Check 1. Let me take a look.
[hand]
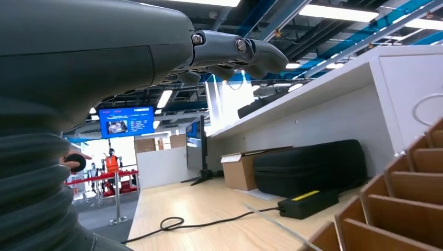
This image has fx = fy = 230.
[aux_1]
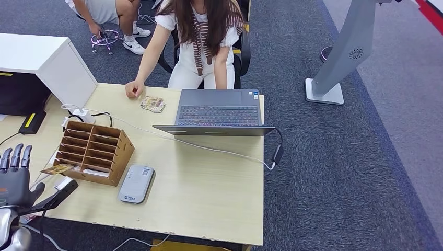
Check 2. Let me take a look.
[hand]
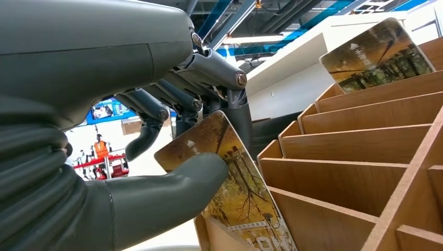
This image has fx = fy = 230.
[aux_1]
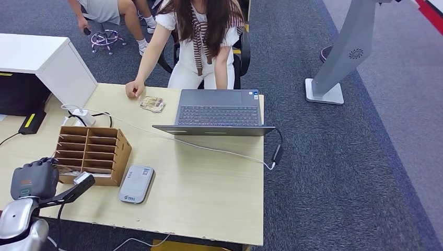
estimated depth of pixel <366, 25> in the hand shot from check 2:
379mm.
